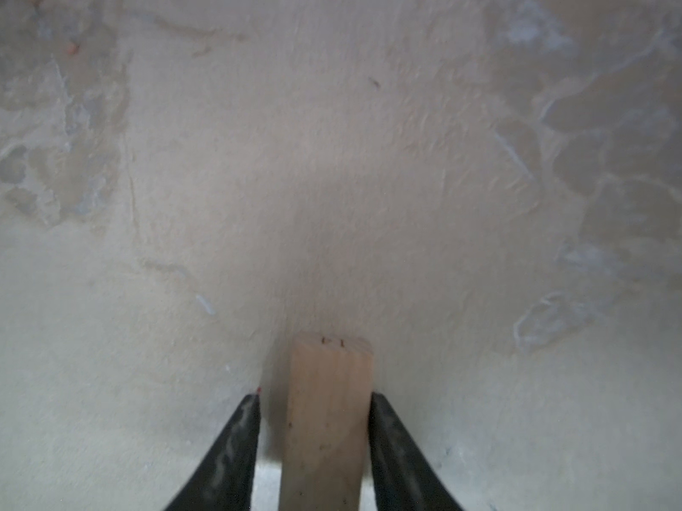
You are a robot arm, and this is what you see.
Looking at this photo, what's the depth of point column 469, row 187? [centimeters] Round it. 10 centimeters or so.
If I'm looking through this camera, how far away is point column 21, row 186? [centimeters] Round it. Approximately 10 centimeters.
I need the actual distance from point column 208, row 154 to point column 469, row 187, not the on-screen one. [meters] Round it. roughly 0.09 meters
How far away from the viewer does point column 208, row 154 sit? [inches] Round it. Roughly 4 inches.
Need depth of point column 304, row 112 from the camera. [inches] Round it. 4 inches from the camera.
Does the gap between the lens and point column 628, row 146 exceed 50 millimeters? Yep.
